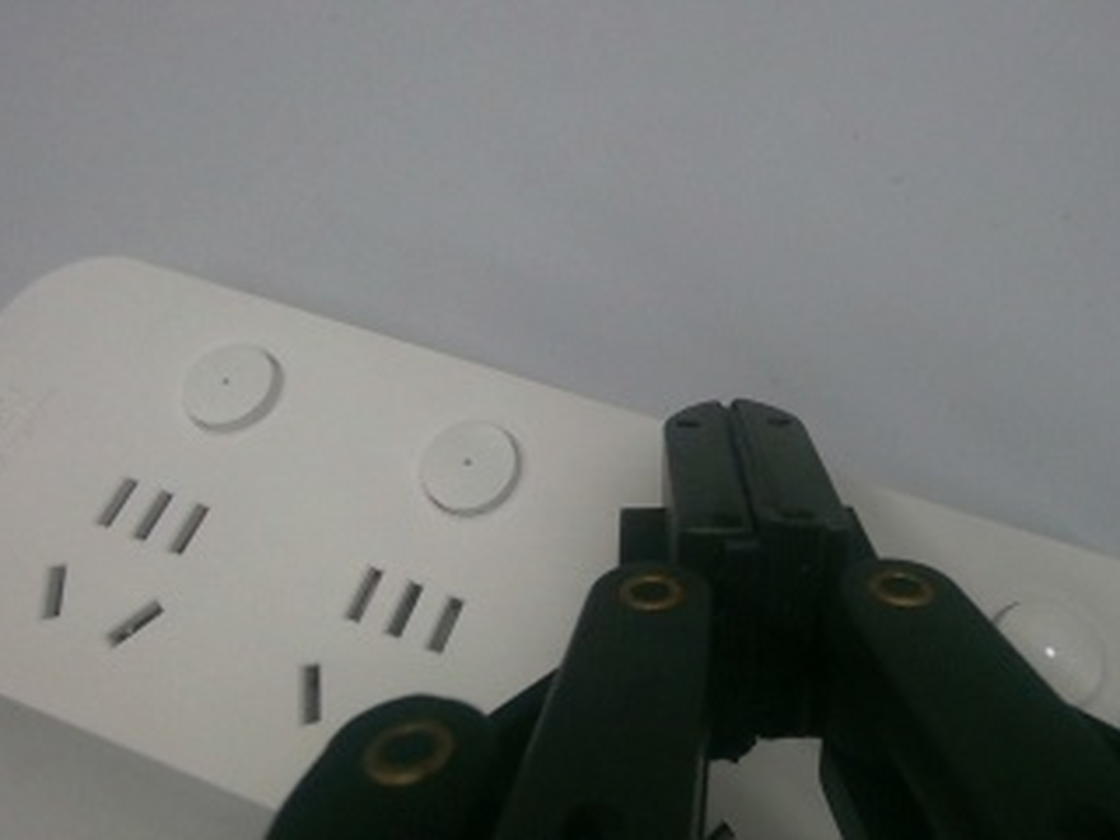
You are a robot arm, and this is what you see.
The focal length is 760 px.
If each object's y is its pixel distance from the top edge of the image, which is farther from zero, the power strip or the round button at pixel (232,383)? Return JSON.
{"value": "the power strip"}
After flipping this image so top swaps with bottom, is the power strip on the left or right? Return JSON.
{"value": "left"}
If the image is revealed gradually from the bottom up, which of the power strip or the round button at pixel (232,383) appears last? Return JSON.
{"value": "the round button"}
